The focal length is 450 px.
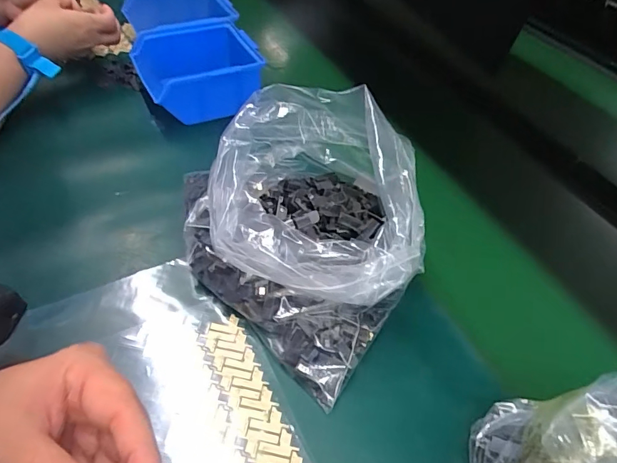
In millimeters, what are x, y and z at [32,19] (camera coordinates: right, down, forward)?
(-298, -229, 484)

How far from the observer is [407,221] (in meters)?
0.334

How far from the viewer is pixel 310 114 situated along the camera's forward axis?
1.332 ft

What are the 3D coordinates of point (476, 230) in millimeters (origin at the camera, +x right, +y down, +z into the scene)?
(182, -1, 486)

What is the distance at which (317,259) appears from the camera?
0.344 meters

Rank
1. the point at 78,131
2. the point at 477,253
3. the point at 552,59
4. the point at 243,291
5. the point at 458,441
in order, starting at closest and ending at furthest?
the point at 458,441 → the point at 243,291 → the point at 477,253 → the point at 78,131 → the point at 552,59

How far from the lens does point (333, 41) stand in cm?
87.9

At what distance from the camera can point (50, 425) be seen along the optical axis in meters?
0.189

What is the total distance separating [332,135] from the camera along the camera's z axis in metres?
0.418

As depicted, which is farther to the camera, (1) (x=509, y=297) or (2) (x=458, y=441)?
(1) (x=509, y=297)

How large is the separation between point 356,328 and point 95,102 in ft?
1.401

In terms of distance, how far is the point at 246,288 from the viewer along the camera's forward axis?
1.166ft

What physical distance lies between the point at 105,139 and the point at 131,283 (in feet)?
0.678

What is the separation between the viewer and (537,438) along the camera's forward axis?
26.4 centimetres

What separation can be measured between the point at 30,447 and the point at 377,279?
0.218m

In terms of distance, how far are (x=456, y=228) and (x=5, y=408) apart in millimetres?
423

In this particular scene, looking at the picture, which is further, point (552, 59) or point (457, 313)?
point (552, 59)

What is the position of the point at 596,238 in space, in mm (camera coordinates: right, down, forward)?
(338, 8, 527)

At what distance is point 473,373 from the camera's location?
1.182 feet

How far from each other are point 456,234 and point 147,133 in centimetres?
36.7

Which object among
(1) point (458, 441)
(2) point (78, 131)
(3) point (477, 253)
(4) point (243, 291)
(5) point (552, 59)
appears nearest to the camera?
(1) point (458, 441)

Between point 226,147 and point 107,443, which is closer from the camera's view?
point 107,443

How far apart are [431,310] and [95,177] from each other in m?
0.362
